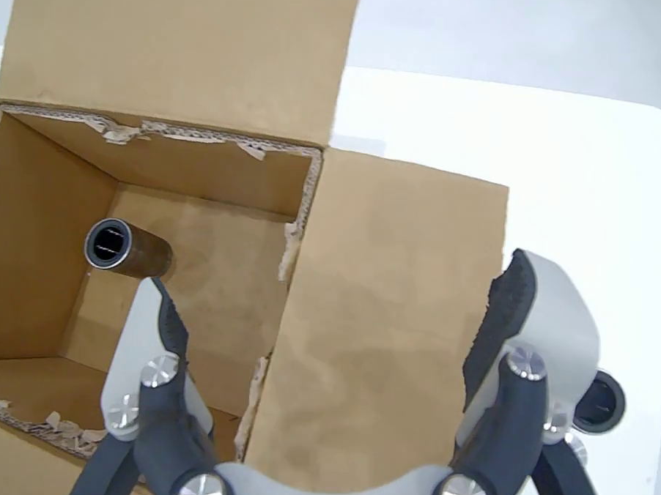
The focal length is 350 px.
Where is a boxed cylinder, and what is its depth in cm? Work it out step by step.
Pixel: (125, 252)
Opposite edges: (123, 274), (135, 226)
Size in pixels = √((135 − 123)² + (274 − 226)²) = 49 px
Real size ≈ 4.8 cm
Distance from the camera = focal length × real size / size in pixels = 350 × 4.8 / 49 = 34.3 cm
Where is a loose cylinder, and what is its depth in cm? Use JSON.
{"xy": [602, 407], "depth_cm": 26.5}
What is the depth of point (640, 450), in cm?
30.2
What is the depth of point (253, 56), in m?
0.231
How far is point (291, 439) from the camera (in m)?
0.196
